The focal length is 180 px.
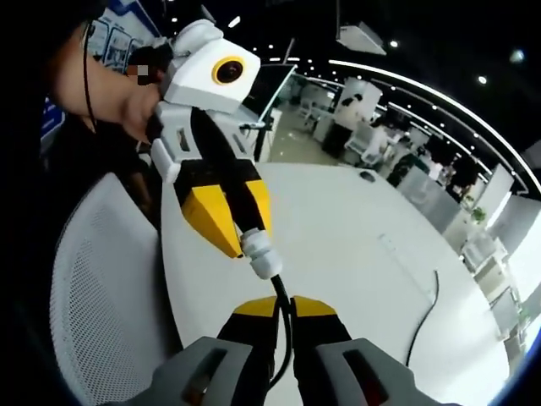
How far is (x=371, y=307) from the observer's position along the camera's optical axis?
12.05 inches

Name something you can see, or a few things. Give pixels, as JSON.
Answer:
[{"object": "black cable", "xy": [279, 297]}]

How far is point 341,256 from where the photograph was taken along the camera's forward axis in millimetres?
403

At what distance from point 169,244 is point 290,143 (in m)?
3.414

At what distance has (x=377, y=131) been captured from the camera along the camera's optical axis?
2358 mm

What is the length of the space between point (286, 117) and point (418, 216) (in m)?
4.635

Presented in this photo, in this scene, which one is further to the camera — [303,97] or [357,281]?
[303,97]

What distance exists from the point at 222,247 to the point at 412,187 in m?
1.183

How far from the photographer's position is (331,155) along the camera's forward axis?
3.474 meters

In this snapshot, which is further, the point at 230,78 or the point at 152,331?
the point at 152,331

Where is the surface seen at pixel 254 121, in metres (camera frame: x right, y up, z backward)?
(-0.081, 0.301, -0.550)

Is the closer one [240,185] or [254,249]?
[254,249]

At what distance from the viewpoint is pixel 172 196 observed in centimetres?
39.7

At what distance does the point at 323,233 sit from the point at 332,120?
3.848 metres

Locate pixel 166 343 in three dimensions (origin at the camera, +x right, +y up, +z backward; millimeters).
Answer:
(-169, -202, -173)

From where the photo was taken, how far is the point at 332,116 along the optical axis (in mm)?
3530

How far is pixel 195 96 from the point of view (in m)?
0.113

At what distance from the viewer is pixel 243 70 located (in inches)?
4.46
